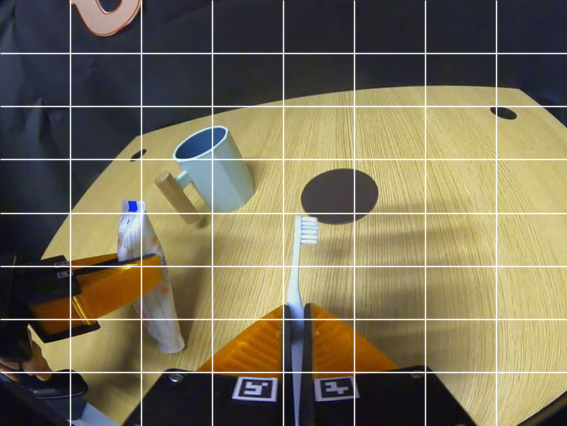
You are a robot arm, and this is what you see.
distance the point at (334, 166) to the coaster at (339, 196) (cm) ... 6
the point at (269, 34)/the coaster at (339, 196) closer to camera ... coaster at (339, 196)
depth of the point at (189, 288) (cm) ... 27
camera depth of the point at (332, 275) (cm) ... 23
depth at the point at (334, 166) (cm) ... 33
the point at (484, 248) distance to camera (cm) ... 19
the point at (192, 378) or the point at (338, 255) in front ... point at (192, 378)
